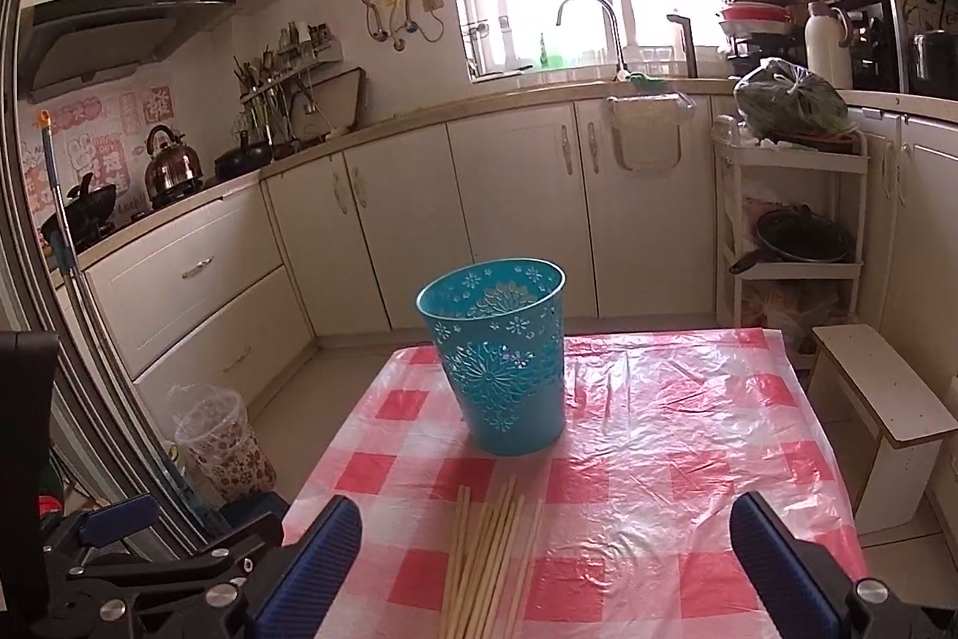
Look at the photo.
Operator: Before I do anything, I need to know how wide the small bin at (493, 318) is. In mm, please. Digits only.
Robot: 108
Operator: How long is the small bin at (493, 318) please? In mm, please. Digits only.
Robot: 190
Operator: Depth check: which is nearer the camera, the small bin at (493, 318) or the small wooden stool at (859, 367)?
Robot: small bin
